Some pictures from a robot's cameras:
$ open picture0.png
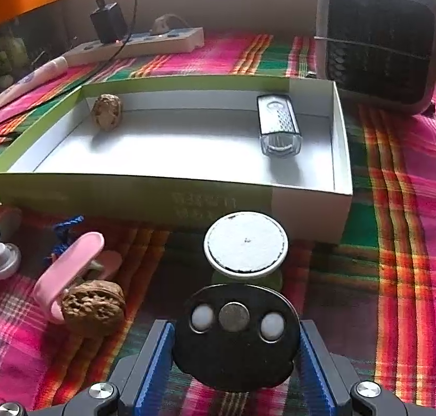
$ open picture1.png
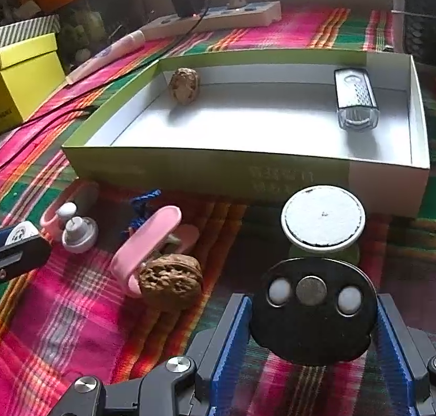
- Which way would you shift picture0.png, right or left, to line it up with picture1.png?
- Right
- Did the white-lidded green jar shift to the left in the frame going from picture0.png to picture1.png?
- No
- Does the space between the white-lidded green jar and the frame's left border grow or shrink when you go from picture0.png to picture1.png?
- Grow
